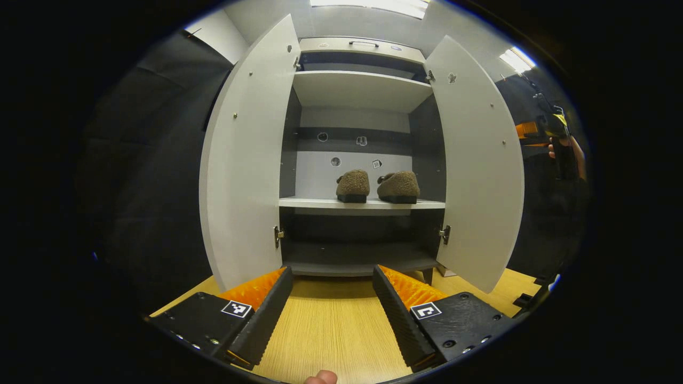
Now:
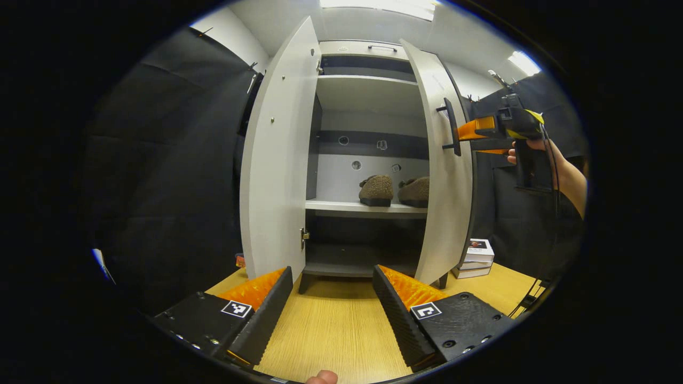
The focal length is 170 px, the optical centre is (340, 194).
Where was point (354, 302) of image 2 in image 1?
[335, 302]
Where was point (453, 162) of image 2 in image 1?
moved
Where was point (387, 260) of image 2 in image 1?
[368, 259]
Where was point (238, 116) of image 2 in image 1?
hidden
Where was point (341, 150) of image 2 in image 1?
[320, 147]
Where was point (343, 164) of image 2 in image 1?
[322, 160]
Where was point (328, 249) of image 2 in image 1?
[307, 248]
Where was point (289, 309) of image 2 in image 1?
hidden
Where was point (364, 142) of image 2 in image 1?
[343, 138]
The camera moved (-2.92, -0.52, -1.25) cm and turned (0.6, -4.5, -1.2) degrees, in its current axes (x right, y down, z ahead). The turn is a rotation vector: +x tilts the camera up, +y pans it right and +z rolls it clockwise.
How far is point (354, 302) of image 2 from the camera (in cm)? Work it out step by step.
Match in image 1: (335, 302)
Lens distortion: too large to triangulate
Depth by eye ≈ 36.3 cm
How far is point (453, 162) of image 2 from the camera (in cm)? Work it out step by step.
Match in image 1: it moved, so can't triangulate
Depth by eye ≈ 28.8 cm
